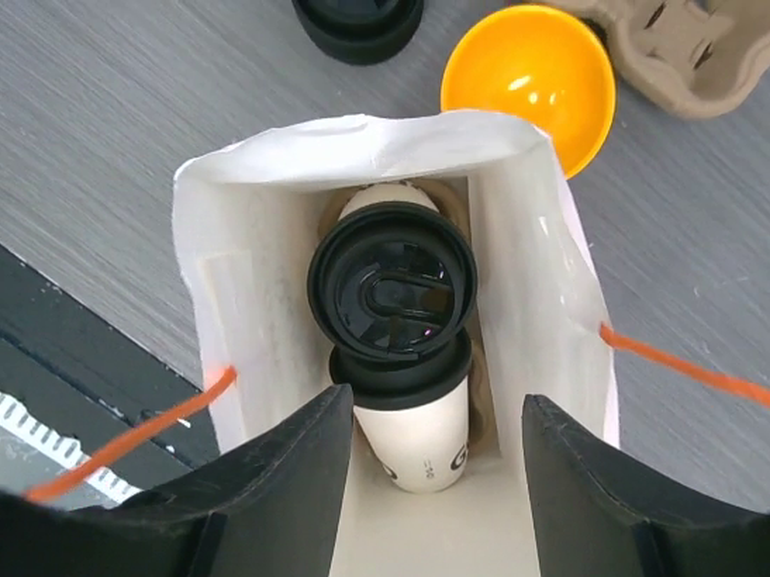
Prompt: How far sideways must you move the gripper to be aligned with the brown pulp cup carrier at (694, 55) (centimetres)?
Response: Right: 17.7 centimetres

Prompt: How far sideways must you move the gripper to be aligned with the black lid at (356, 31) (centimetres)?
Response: Left: 5.6 centimetres

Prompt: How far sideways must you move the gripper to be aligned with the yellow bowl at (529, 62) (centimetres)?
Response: Right: 5.8 centimetres

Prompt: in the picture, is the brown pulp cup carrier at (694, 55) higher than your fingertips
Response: Yes

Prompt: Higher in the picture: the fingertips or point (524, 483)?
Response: The fingertips

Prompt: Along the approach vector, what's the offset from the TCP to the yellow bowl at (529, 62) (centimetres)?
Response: Around 29.4 centimetres

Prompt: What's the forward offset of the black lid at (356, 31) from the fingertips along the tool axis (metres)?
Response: Around 0.297 metres

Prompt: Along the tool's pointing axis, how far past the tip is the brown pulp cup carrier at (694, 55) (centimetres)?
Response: Around 31.8 centimetres

